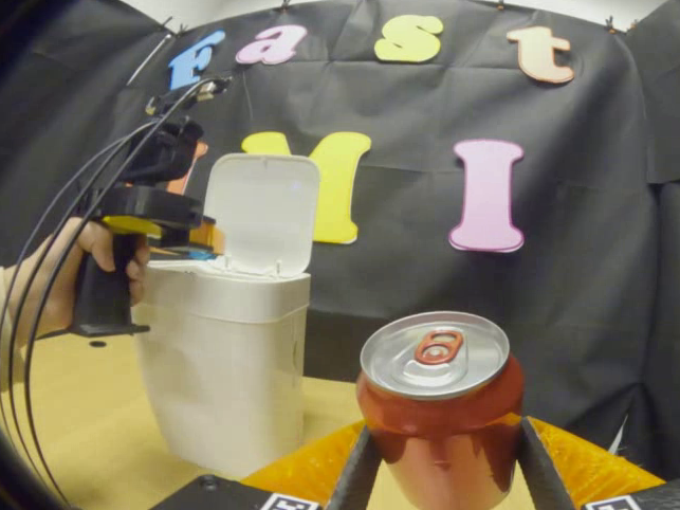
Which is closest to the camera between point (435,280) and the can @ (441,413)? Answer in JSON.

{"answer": "can @ (441,413)"}

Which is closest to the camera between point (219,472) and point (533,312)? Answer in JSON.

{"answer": "point (219,472)"}

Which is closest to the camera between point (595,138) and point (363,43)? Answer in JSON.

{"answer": "point (595,138)"}

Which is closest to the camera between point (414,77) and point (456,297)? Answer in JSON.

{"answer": "point (456,297)"}

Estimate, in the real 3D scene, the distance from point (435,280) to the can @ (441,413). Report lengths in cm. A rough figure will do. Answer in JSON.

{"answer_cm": 65}

